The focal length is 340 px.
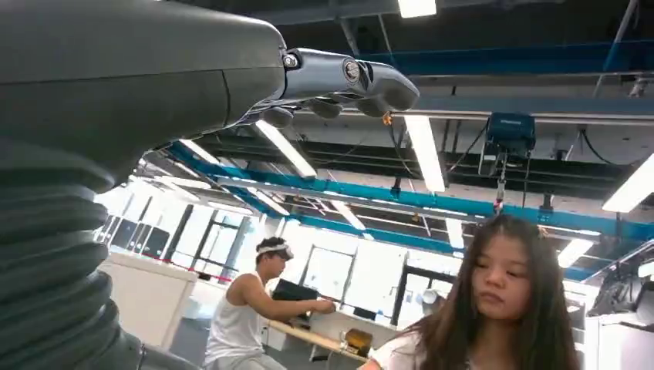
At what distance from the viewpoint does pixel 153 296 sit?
0.552 m

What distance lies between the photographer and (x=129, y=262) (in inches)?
19.77

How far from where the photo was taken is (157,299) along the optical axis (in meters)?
0.560
